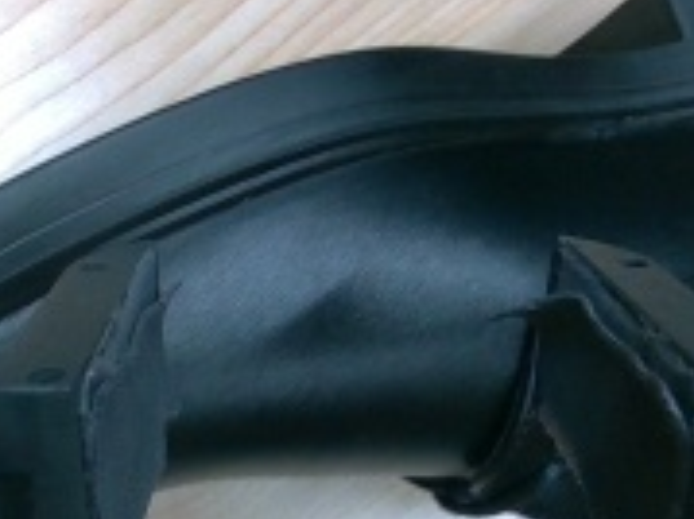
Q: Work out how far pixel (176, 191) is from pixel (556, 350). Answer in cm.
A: Straight-line distance, pixel (176, 191) to pixel (556, 350): 5.4cm.
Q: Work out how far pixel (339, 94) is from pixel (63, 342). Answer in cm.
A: Straight-line distance, pixel (339, 94) to pixel (63, 342): 5.9cm.
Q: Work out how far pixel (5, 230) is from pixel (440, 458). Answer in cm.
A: Straight-line distance, pixel (5, 230) to pixel (440, 458): 8.6cm.
